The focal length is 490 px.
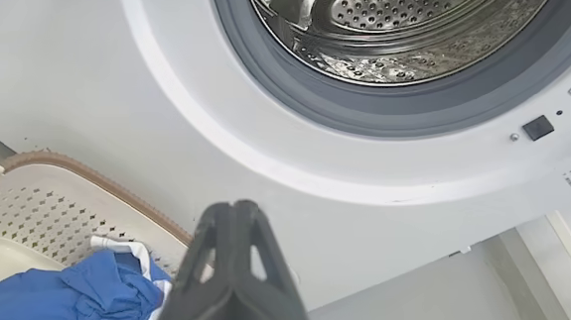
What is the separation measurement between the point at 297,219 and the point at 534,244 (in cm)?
163.9

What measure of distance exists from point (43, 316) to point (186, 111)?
245mm

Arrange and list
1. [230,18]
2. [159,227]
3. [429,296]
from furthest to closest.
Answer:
[429,296] → [159,227] → [230,18]

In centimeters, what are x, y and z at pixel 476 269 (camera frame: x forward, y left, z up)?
(155.8, -60.1, -35.2)

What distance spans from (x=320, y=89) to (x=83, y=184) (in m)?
0.260

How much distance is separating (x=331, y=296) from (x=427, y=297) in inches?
25.13

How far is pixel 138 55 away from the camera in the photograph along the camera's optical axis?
0.461 meters

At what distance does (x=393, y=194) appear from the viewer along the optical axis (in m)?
0.551

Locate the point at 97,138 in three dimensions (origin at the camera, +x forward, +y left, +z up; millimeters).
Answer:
(534, 211, 24)

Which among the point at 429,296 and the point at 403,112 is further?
the point at 429,296

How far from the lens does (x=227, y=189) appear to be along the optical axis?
56.1 centimetres

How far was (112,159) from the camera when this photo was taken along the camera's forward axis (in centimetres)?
55.1

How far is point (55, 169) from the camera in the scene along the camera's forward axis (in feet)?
1.520

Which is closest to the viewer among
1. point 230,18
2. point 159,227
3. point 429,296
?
point 230,18

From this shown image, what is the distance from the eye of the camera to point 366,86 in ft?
1.646

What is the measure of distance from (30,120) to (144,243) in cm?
18.8

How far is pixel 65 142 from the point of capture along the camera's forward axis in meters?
0.543

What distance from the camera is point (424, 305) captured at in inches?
46.98

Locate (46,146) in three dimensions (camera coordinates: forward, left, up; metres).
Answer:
(0.549, 0.279, 0.016)

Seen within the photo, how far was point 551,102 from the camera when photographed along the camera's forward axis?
0.473 metres

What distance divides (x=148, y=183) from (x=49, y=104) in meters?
0.140
